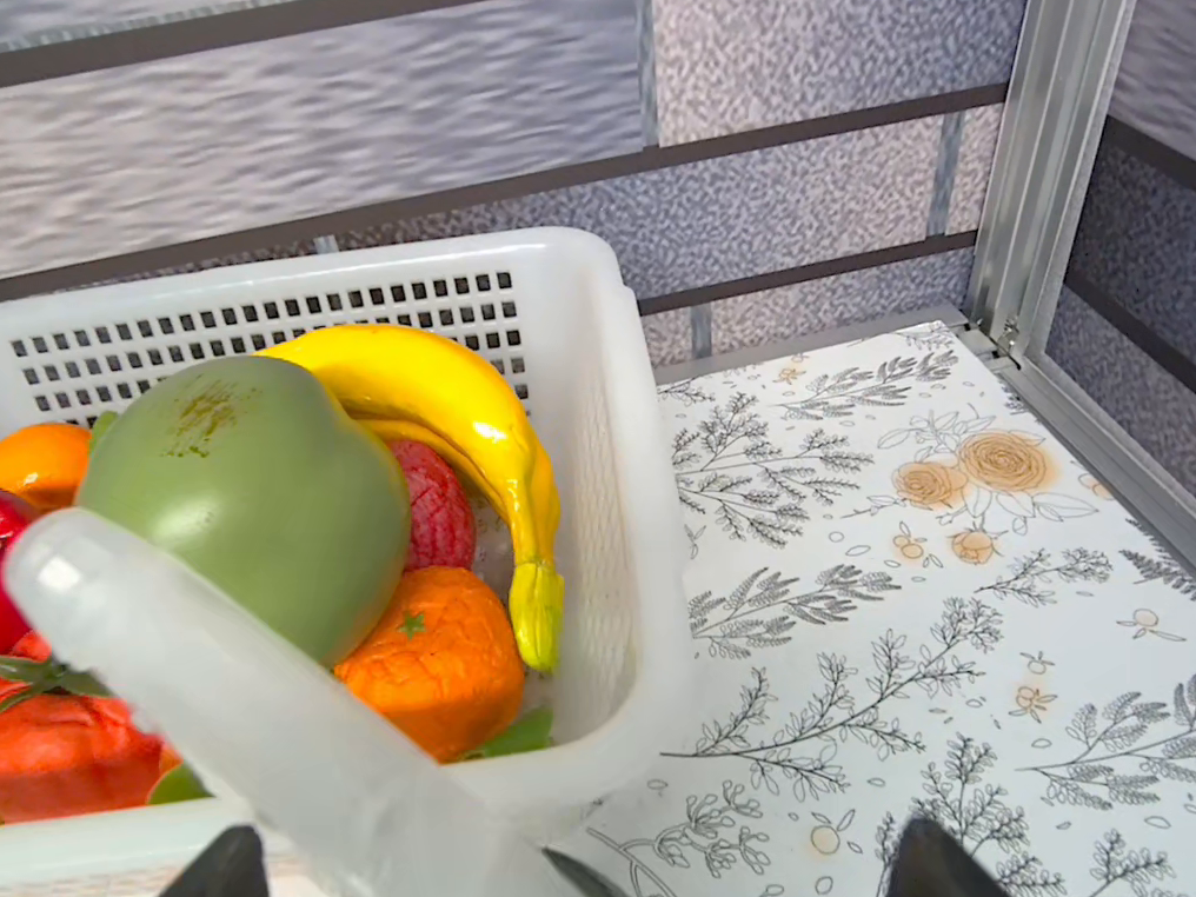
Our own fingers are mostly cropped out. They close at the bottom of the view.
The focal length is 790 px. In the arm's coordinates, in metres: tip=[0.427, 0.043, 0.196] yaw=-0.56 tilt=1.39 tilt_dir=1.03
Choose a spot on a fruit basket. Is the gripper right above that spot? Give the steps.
Fruit basket: pixel (610, 440)
Where the gripper would land: below the image
Error right in the image: about 0.003 m
Error up in the image: about 0.172 m
Image right, in the arm's axes = (cos(yaw), sin(yaw)) = (cos(-0.56), sin(-0.56)) = (0.847, -0.531)
Image up, in the arm's axes = (-sin(yaw), cos(yaw)) = (0.531, 0.847)
Move = error right * image right + error up * image up = 0.003 * (0.847, -0.531) + 0.172 * (0.531, 0.847) = (0.094, 0.144) m
Goal = tip + move = (0.427, 0.043) + (0.094, 0.144) = (0.521, 0.187) m
Length of the move = sqrt(0.094^2 + 0.144^2) = 0.172 m
Lined up (within 0.02 m)? 0.172 >= 0.02, so no
